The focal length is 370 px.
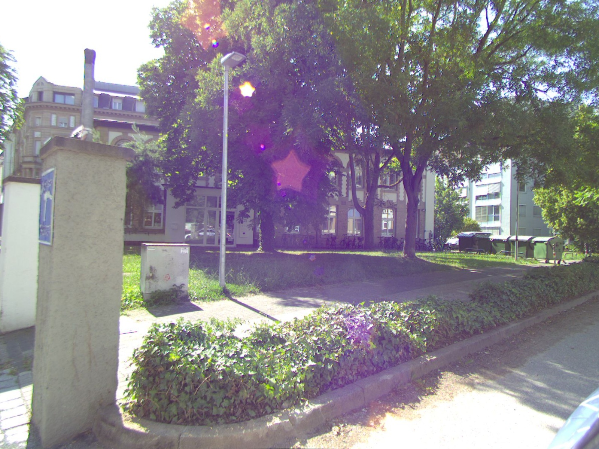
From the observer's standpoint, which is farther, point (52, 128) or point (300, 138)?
point (52, 128)

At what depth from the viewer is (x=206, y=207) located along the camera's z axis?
2398 centimetres

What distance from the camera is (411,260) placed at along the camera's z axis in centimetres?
1477

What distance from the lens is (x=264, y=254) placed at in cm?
1745

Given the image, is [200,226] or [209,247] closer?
[209,247]

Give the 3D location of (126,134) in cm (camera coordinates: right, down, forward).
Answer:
(-1153, -575, 2452)

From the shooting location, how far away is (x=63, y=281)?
23.6ft

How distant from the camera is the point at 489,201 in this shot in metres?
54.2

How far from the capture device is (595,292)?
30.1ft

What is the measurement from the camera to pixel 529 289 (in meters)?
6.70

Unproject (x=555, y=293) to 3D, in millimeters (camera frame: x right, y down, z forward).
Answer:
(5064, 1312, 7434)

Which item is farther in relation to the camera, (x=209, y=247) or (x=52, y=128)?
(x=52, y=128)

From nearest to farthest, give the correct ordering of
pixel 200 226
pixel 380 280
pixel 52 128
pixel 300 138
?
pixel 300 138, pixel 380 280, pixel 200 226, pixel 52 128

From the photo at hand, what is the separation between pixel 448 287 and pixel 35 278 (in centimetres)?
914

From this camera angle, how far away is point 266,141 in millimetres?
13127

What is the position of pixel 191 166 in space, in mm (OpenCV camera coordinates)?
(-5282, -2711, 18008)

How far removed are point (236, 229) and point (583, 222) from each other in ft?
101

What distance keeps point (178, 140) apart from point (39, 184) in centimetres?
3873

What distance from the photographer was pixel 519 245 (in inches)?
731

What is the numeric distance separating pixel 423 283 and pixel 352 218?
2030 cm

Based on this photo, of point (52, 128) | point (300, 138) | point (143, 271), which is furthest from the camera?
point (52, 128)

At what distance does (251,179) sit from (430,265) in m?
7.08

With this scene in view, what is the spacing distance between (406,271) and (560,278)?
174 inches
